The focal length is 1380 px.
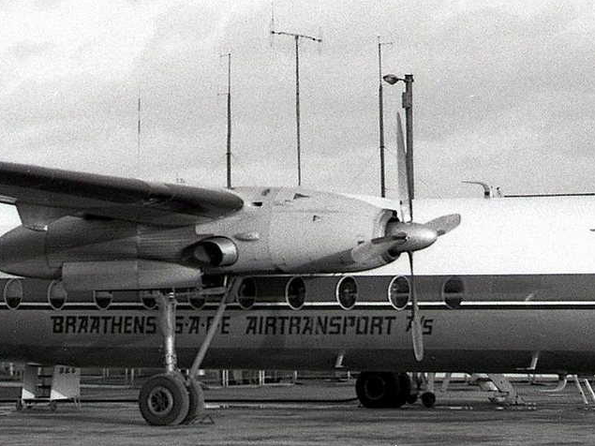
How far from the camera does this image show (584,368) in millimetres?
21472

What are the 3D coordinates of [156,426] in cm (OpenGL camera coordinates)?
(-206, -299, -2021)

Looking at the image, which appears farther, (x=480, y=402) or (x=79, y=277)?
(x=480, y=402)

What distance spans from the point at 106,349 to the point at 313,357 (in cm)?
362

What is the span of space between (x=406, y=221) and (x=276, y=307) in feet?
8.59

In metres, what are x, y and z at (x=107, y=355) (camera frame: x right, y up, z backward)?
(-3.24, -2.26, -23.45)

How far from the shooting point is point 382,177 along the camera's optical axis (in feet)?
169

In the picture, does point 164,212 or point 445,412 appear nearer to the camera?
point 164,212

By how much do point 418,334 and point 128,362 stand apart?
5.36m

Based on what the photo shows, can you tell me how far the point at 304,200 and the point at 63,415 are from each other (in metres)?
6.35

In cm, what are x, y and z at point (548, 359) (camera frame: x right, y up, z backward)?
(386, -210, -2142)

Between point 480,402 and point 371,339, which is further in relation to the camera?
point 480,402

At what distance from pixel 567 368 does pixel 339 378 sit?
23.4 m

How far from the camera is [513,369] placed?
2204 cm

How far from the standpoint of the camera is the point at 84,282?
20971 mm

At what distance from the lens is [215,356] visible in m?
23.0

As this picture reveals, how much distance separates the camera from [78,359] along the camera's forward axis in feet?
78.0

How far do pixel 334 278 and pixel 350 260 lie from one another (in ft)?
7.22

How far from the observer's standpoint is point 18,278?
23.7 m

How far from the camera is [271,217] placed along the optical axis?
2028cm

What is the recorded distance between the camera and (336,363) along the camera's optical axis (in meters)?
22.4
